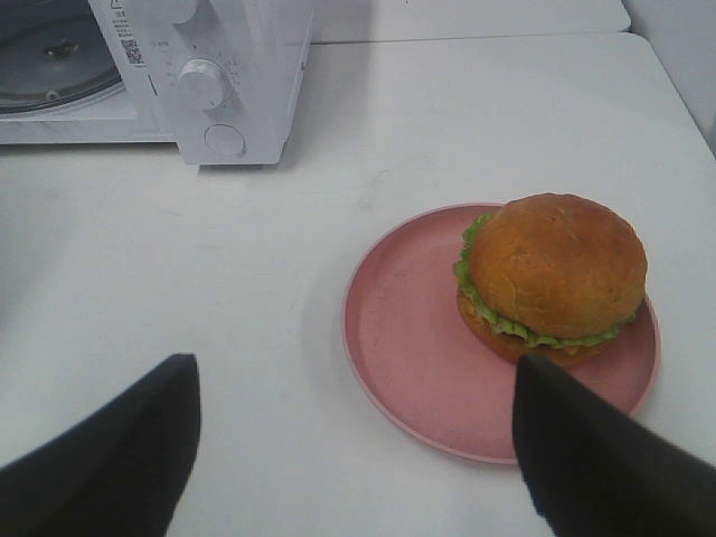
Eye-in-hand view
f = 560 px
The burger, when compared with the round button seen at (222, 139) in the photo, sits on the right.
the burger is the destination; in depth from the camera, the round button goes closer
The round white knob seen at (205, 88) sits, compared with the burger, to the left in the photo.
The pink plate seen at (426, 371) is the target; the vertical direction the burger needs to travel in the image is down.
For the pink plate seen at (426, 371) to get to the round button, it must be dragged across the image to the left.
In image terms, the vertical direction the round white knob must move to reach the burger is down.
